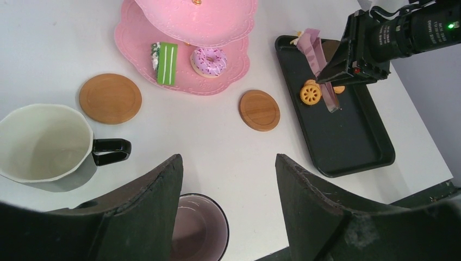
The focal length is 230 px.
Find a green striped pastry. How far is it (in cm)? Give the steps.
Position in the image: (168, 48)
Edge pixels: (165, 84), (168, 43)
Size in pixels = √((168 - 165)² + (84 - 43)²) = 41 px
Physical size ≈ 7.0 cm
Depth = focal length × physical size / size in pixels = 230 × 7.0 / 41 = 39.3 cm
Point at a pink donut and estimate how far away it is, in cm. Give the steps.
Position in the image: (209, 59)
Edge pixels: (191, 62), (226, 62)
Size in pixels = 226 - 191 = 35 px
Physical size ≈ 6.6 cm
Depth = focal length × physical size / size in pixels = 230 × 6.6 / 35 = 43.4 cm
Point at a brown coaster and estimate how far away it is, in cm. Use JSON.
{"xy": [111, 100], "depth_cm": 37.0}
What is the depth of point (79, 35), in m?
0.40
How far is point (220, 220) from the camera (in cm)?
29.3
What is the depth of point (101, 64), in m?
0.39
